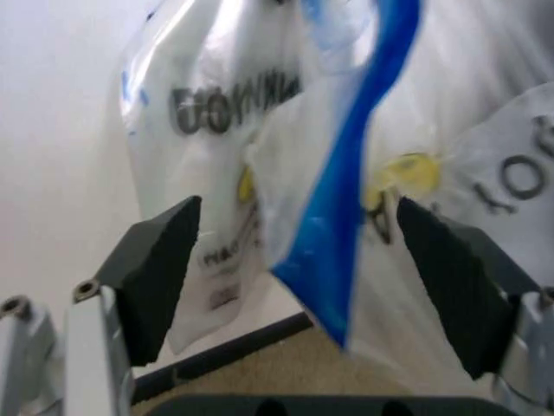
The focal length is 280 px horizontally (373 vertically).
**Question:** What depth does the camera see point [260, 312] at?
[a] 0.071m [b] 0.142m [c] 0.282m [d] 0.560m
**Answer:** d

**Question:** Depth of point [221, 204] from the viewer?
[a] 1.342m [b] 0.659m [c] 0.323m
**Answer:** c

**Question:** Could you figure out which of point [22, 197] and point [63, 298] is farther away?
[a] point [63, 298] [b] point [22, 197]
**Answer:** a

